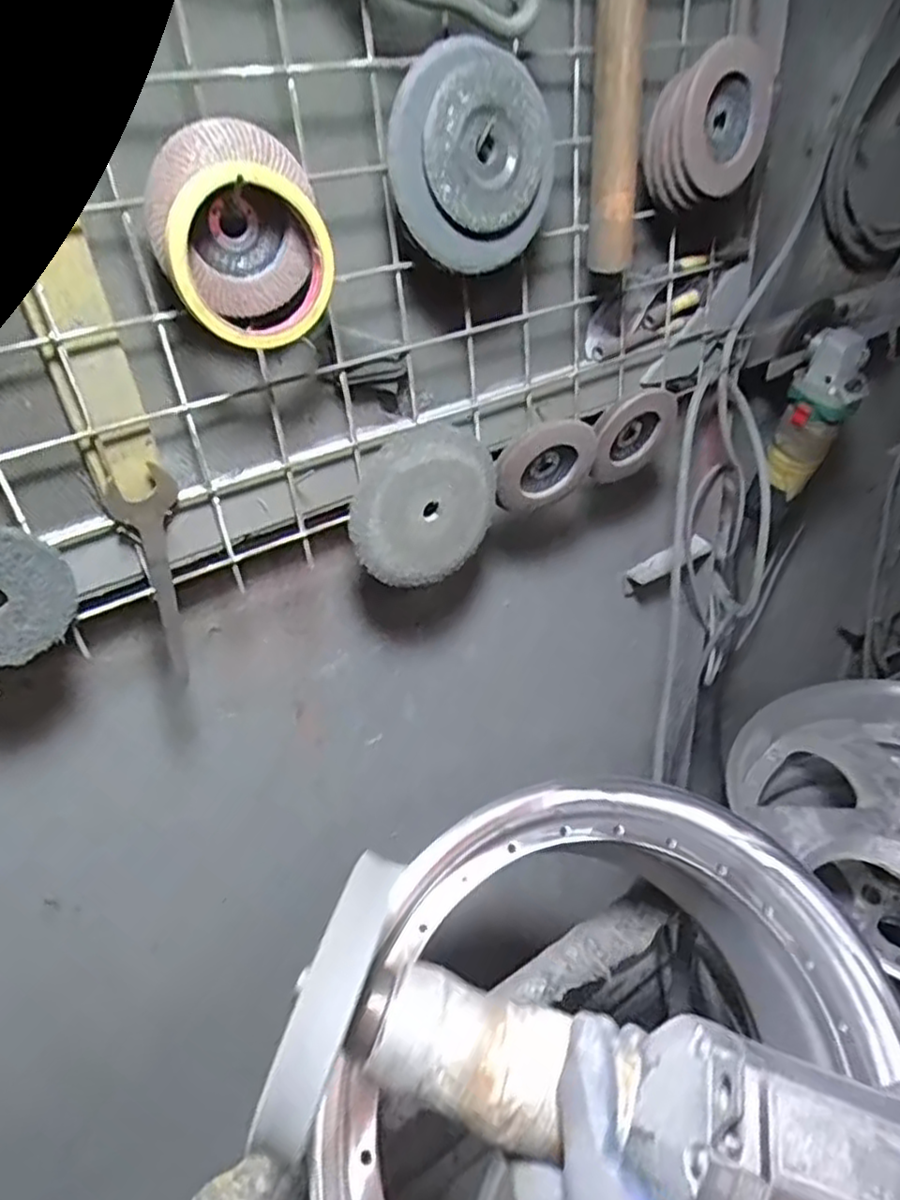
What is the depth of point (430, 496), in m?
0.571
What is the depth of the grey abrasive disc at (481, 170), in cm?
46.3
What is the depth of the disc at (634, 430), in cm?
66.9
